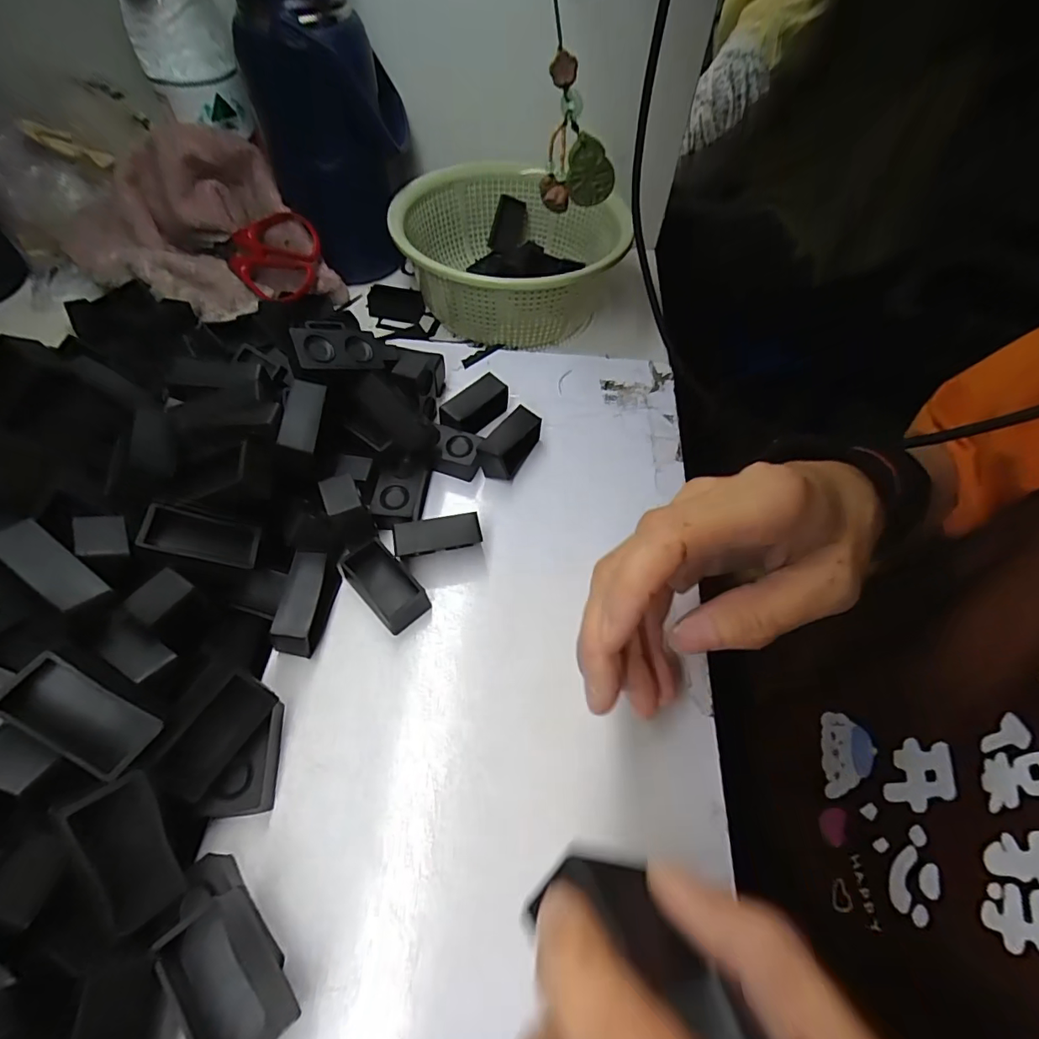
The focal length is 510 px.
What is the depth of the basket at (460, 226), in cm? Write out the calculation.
Edge pixels: (389, 233), (633, 233)
Actual size ≈ 19.4 cm
Size in pixels = 633 - 389 = 244 px
Depth = focal length · actual size / size in pixels = 510 · 19.4 / 244 = 40.5 cm
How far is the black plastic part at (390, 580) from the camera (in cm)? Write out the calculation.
Edge pixels: (349, 549), (412, 623)
Actual size ≈ 4.7 cm
Size in pixels = √((412 - 349)² + (623 - 549)²) = 97 px
Depth = focal length · actual size / size in pixels = 510 · 4.7 / 97 = 24.7 cm
